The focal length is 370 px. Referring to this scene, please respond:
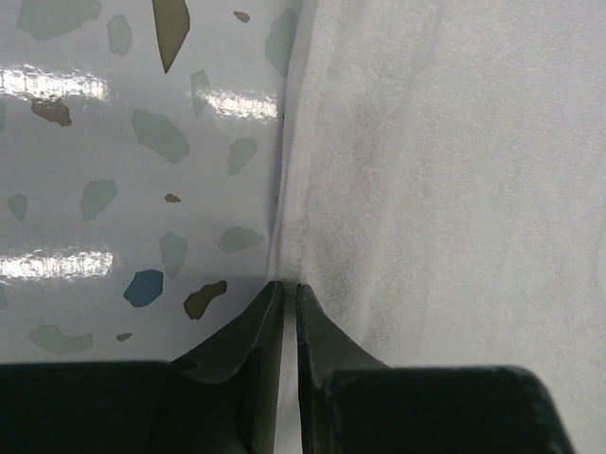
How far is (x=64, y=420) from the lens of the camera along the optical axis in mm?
30

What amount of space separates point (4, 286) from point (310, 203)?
0.109m

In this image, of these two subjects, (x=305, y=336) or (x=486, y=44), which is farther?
(x=486, y=44)

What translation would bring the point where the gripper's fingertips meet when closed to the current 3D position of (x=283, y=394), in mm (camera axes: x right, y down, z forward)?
(-3, 49, 16)

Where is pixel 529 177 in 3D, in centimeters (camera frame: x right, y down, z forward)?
(11.3, -2.7, 18.7)

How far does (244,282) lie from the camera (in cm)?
14.8

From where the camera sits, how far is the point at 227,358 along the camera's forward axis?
77mm

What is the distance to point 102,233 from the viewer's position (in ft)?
0.413

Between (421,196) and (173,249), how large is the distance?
0.356 feet

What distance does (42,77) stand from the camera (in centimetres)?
11.0

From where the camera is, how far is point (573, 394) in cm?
24.2

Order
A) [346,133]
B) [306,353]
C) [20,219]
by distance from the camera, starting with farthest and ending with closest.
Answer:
[346,133] > [20,219] > [306,353]

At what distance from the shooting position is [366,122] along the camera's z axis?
0.149 metres

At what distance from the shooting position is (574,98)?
0.182m

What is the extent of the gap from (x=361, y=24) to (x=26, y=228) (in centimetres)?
13.7

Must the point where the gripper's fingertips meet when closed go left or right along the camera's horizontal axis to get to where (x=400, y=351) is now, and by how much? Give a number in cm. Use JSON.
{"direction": "right", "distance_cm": 5.3}

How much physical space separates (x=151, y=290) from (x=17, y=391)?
110mm

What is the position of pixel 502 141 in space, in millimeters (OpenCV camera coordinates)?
(92, -42, 175)

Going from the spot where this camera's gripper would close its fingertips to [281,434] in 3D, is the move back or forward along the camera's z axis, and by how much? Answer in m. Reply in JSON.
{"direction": "forward", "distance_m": 0.018}

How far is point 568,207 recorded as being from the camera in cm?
20.2

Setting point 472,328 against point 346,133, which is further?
point 472,328

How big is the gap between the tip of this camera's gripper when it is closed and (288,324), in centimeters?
1.8

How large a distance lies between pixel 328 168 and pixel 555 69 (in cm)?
12.4

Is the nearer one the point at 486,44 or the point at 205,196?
the point at 205,196

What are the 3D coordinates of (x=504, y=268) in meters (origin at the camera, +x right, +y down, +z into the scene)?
(0.105, 0.020, 0.197)

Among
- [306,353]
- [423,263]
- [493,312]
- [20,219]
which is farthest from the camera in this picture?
[493,312]

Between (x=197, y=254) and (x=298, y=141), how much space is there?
0.058m
